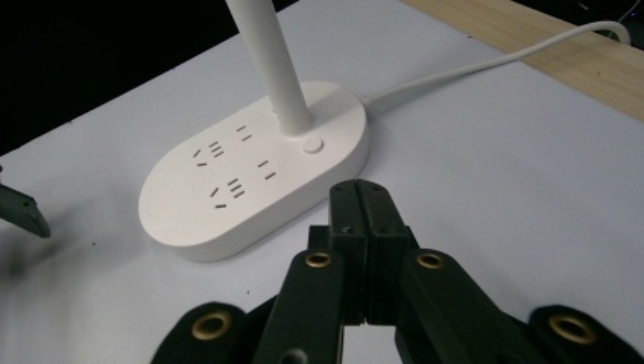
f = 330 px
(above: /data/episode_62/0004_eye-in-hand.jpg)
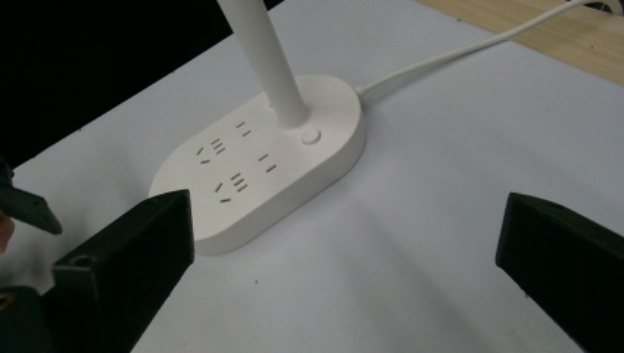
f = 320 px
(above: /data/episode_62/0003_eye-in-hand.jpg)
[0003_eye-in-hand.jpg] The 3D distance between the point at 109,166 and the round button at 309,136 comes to 23 centimetres.
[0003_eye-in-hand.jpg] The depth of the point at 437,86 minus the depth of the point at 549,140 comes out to 5 centimetres.
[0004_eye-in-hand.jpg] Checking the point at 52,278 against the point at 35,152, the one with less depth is the point at 52,278.
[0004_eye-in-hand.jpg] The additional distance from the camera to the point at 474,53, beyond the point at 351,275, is 22 centimetres.
